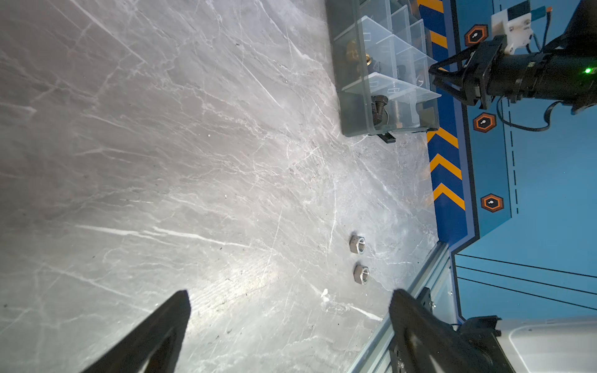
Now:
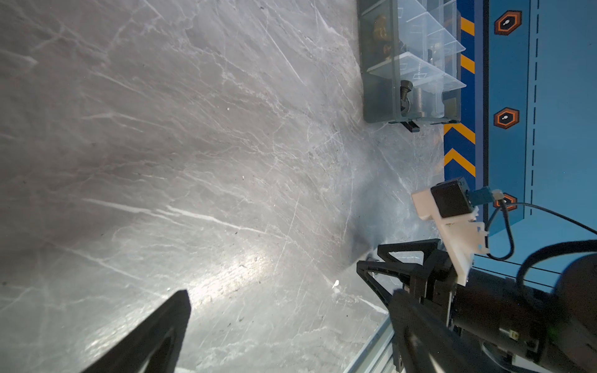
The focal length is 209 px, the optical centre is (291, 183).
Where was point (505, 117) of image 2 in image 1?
[483, 121]
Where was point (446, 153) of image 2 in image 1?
[432, 158]
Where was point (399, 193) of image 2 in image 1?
[384, 200]
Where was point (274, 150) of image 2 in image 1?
[255, 169]
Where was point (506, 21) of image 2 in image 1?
[475, 34]
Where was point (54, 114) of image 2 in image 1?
[51, 153]
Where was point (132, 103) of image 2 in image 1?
[120, 137]
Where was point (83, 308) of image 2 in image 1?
[76, 325]
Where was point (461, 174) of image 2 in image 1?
[448, 178]
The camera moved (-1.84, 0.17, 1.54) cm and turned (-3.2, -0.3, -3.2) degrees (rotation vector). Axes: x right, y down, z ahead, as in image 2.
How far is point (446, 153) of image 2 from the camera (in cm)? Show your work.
Same point in image 1: (432, 158)
Lens distortion: small
With the camera's turn undone = (432, 158) rotated by (3.2, 0.3, 3.2) degrees = (436, 154)
Disparity in x = 436 - 446 = -10 px
Pixels from centre = 436 - 291 = 145 px
Depth = (focal length × move right - pixels from centre × move ahead) / disparity = (209 × (-1.84) - 145 × 1.54) / (-10) = (-384.56 - 223.3) / (-10) = -607.86 / (-10) = 60.8 cm
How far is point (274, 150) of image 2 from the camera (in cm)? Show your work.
Same point in image 1: (255, 169)
Lens distortion: small
With the camera's turn undone = (255, 169) rotated by (3.2, 0.3, 3.2) degrees = (257, 155)
Disparity in x = 257 - 274 = -17 px
Pixels from centre = 257 - 291 = -34 px
Depth = (focal length × move right - pixels from centre × move ahead) / disparity = (209 × (-1.84) - (-34) × 1.54) / (-17) = (-384.56 - (-52.36)) / (-17) = -332.2 / (-17) = 19.5 cm
